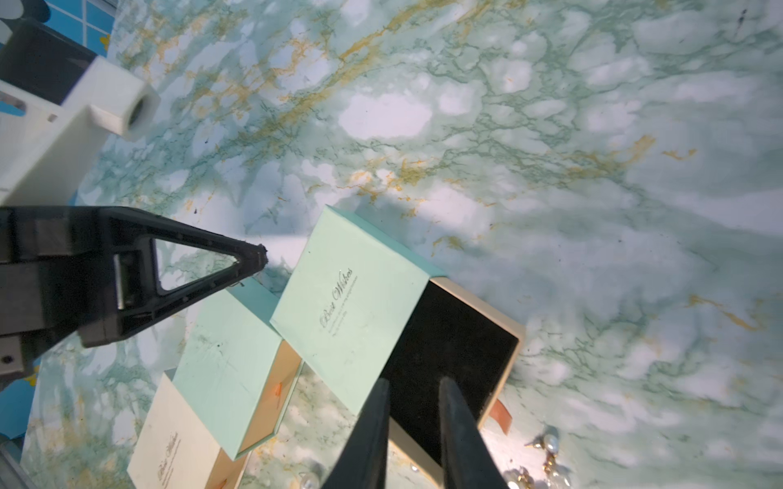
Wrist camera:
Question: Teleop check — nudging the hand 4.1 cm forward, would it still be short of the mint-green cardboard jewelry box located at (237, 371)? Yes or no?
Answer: yes

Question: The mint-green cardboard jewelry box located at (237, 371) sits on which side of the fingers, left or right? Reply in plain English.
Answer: The mint-green cardboard jewelry box located at (237, 371) lies to the gripper's left.

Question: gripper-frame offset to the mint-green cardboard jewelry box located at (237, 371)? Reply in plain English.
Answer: Measured from the fingertips in the gripper frame, the mint-green cardboard jewelry box located at (237, 371) lies 12.7 cm left, 8.4 cm down and 7.7 cm forward.

